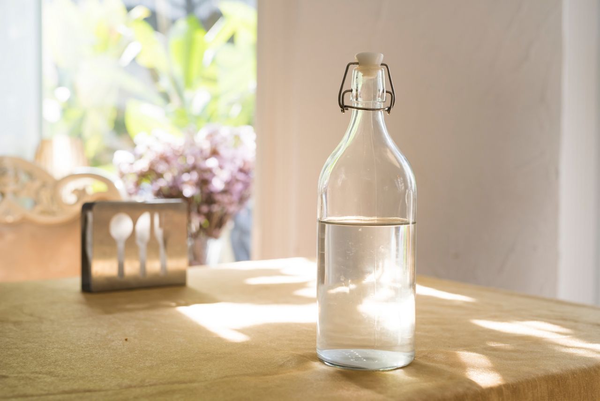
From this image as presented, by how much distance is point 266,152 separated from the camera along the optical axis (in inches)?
97.1

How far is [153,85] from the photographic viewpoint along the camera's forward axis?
368 centimetres

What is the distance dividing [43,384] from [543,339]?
568 mm

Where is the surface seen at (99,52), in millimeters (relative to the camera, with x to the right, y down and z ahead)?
(-1202, -885, 3463)

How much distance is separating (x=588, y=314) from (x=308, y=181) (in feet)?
4.69

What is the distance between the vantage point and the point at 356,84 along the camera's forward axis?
0.60 m

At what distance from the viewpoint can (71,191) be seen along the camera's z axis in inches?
74.0

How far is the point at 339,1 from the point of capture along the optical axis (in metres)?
2.04

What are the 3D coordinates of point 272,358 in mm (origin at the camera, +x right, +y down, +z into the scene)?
(-30, 170, 621)

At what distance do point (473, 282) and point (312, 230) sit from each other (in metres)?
0.78

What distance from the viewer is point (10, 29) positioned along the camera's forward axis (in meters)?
2.57

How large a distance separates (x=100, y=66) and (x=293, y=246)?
1880 millimetres

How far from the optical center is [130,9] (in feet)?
11.6

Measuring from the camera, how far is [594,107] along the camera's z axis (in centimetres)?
148

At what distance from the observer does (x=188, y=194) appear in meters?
2.80

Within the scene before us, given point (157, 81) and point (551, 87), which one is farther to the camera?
point (157, 81)

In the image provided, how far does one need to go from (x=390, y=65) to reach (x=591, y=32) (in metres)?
0.57

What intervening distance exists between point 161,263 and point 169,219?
0.27ft

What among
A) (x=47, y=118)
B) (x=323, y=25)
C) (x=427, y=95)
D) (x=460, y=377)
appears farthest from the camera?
(x=47, y=118)

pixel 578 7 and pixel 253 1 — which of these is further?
pixel 253 1

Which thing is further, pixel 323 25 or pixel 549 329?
pixel 323 25

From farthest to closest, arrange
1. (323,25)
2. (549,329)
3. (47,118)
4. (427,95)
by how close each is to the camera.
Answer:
(47,118), (323,25), (427,95), (549,329)

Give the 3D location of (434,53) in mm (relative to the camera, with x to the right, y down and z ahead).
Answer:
(385, -419, 1648)
